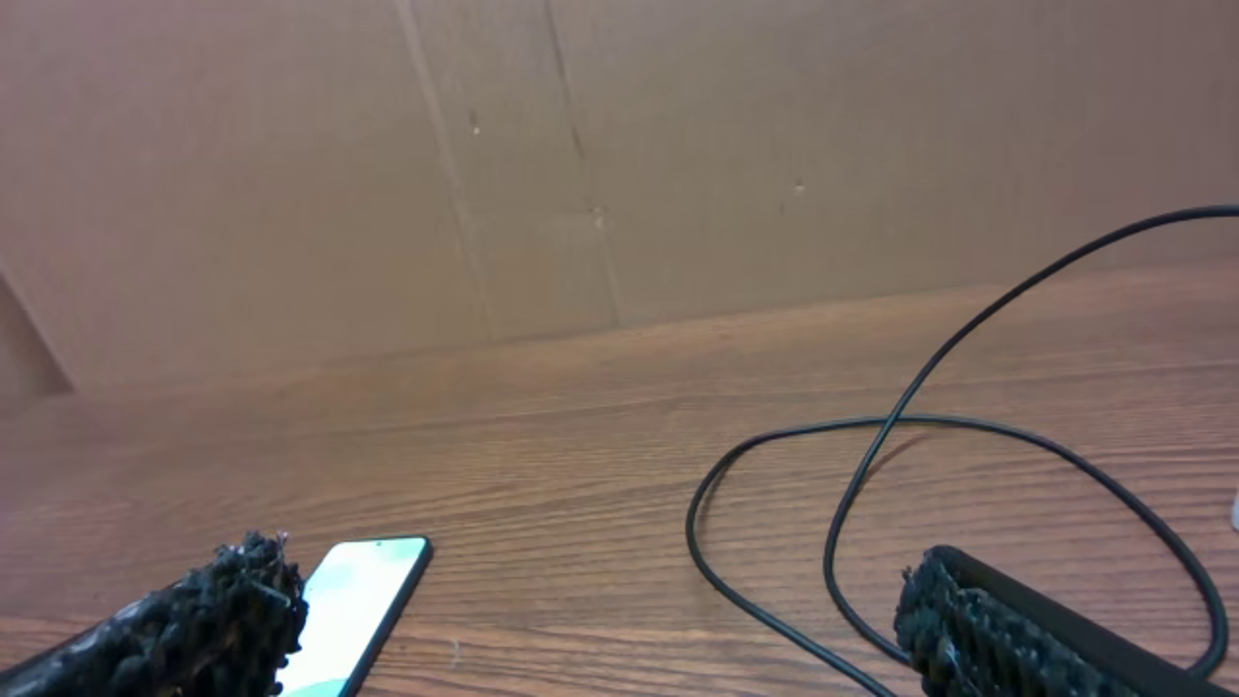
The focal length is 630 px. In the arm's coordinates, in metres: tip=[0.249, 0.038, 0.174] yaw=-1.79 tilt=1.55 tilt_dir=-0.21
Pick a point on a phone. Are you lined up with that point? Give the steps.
Phone: at (362, 581)
Going straight down, the gripper lands: below the picture
Error right in the picture ~ -0.199 m
Error up in the picture ~ 0.208 m
Picture right, in the arm's axes = (cos(yaw), sin(yaw)) = (cos(-1.79), sin(-1.79)) = (-0.217, -0.976)
Picture up, in the arm's axes = (-sin(yaw), cos(yaw)) = (0.976, -0.217)
Move = error right * picture right + error up * picture up = -0.199 * (-0.217, -0.976) + 0.208 * (0.976, -0.217) = (0.246, 0.149) m
Goal = tip + move = (0.249, 0.038) + (0.246, 0.149) = (0.495, 0.187) m
Length of the move = sqrt(0.246**2 + 0.149**2) = 0.288 m
Lined up (within 0.02 m)? 0.288 >= 0.02, so no
